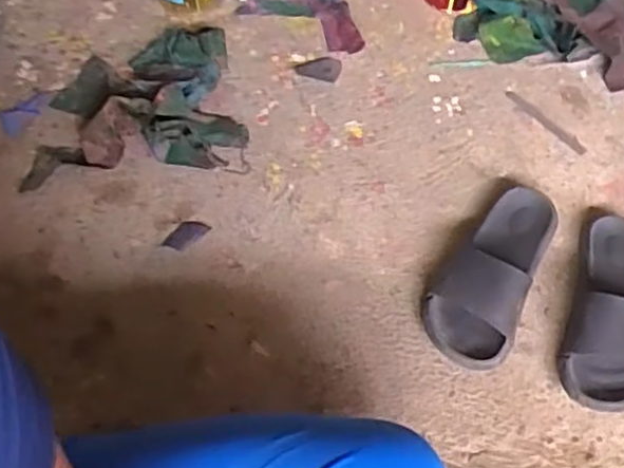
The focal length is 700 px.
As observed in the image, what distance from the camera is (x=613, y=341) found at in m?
0.760

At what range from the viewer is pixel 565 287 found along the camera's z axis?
2.863 ft

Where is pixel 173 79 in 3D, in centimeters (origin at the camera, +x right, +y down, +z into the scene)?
(-18.6, -21.1, 99.1)

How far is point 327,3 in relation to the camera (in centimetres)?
113.2

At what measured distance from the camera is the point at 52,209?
915mm

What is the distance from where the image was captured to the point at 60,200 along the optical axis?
922 millimetres

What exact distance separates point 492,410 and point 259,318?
0.293 m

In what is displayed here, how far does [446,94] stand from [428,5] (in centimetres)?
19.2

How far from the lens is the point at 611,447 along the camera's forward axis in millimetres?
750

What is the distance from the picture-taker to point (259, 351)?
2.711 ft

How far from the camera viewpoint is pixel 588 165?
3.199ft

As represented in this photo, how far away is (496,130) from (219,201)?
413mm

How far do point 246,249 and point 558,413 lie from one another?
1.391 feet

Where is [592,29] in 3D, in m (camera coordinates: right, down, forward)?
(0.455, -0.334, 1.084)

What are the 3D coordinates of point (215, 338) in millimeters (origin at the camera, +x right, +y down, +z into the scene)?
(-108, 120, 831)

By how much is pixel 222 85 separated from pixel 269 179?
175mm

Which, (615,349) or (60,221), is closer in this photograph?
(615,349)

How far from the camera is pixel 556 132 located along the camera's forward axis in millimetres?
1006

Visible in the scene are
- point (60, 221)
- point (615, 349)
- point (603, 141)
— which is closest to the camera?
point (615, 349)

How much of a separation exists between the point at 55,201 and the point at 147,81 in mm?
200

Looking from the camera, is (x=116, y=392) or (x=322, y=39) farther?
(x=322, y=39)

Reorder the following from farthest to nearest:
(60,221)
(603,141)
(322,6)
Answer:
(322,6), (603,141), (60,221)

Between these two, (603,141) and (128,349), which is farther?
(603,141)
